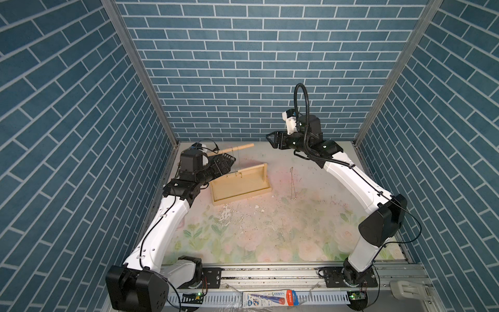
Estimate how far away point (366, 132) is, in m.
1.182
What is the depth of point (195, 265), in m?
0.649
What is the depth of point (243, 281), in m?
0.755
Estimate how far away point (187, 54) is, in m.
0.855
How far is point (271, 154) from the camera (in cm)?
118.4
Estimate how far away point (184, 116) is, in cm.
111.7
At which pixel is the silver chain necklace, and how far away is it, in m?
(293, 193), 0.999 m
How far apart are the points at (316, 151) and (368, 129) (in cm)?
77.7
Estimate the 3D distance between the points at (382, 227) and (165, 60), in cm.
103.6
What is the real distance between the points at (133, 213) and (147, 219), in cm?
11.1
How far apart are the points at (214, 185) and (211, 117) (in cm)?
40.2
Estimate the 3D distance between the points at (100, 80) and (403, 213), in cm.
103.6
